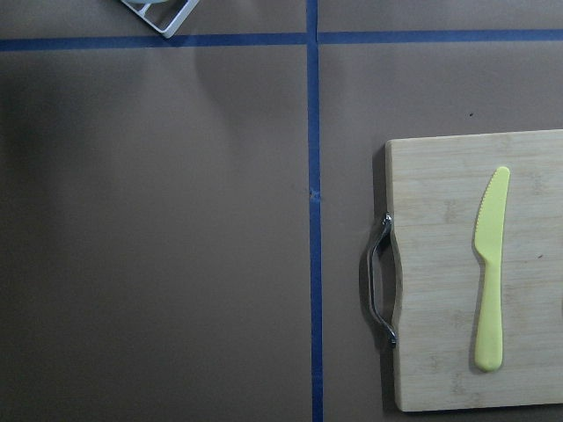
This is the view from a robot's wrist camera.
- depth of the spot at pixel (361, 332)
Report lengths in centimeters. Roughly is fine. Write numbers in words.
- thirty-six centimetres
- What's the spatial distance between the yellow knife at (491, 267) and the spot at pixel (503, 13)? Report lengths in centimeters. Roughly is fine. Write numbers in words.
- twenty-two centimetres
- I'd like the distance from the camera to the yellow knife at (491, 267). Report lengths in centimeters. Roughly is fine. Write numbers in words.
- thirty-four centimetres
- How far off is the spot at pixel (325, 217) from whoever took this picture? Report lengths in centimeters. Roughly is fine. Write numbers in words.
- thirty-five centimetres
